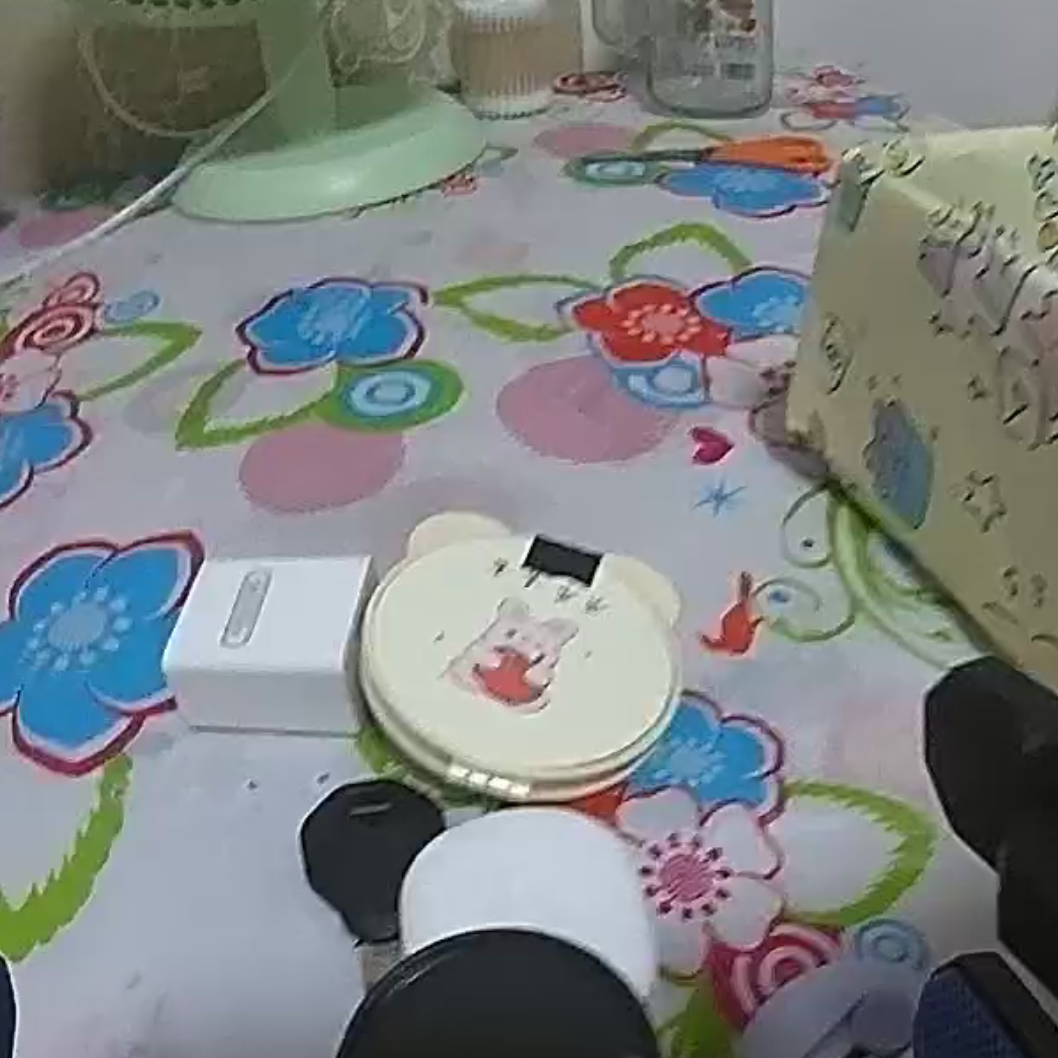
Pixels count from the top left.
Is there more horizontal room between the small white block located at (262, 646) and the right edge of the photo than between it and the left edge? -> yes
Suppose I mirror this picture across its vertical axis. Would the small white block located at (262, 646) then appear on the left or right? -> right
